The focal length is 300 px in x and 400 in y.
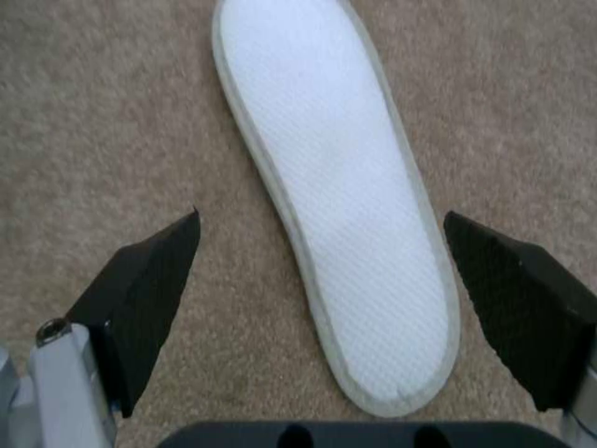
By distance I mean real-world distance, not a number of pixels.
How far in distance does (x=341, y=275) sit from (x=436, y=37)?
18.6cm

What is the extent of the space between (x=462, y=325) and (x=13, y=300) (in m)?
0.24

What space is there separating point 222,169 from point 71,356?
0.13m

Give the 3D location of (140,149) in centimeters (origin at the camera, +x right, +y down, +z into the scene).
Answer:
(-9.6, -3.3, 18.1)

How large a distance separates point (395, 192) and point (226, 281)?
0.10 meters

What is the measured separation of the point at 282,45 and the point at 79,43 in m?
0.14

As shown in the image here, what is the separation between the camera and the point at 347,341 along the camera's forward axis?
14.8 centimetres

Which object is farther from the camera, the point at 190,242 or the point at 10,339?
the point at 10,339

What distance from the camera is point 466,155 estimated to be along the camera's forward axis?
210 mm

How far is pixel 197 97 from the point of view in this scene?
7.80 inches

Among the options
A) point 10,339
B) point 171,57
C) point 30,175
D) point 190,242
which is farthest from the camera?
point 171,57

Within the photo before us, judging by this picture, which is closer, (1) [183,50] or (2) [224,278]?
(2) [224,278]

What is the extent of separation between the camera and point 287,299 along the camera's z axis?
164 mm

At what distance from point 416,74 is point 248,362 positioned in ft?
0.64

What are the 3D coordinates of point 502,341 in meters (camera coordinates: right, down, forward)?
(0.063, 0.028, 0.091)

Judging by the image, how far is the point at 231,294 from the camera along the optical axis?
16.1 cm

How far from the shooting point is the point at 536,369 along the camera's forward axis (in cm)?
7.9

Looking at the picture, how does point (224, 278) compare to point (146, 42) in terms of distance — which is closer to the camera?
point (224, 278)

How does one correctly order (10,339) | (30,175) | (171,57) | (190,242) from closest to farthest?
(190,242), (10,339), (30,175), (171,57)

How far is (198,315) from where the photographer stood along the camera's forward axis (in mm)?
156

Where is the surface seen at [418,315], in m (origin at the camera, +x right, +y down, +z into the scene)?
(0.063, 0.037, 0.156)

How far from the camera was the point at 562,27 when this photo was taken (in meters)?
0.27

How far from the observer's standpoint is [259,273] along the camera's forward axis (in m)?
0.17
